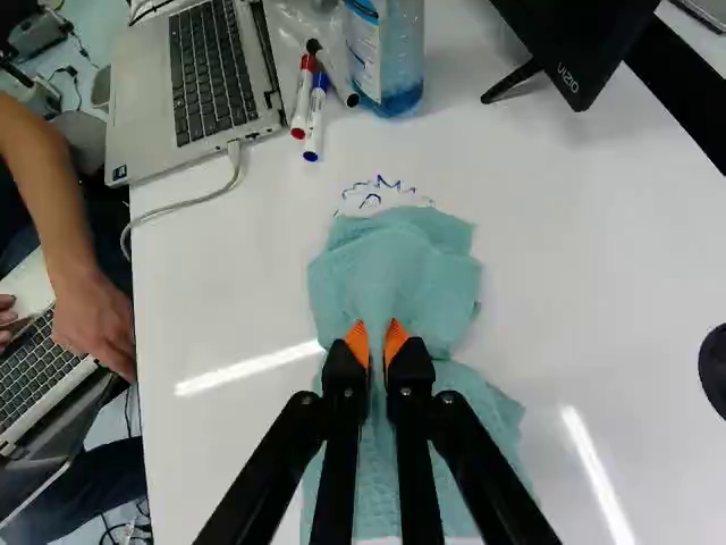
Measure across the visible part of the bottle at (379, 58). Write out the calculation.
Physical span ~ 7.4 cm
Edge pixels: (348, 58), (422, 58)
Span in the image = 422 - 348 = 74 px
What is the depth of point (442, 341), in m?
0.200
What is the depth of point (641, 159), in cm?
26.0
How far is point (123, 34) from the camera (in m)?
0.395
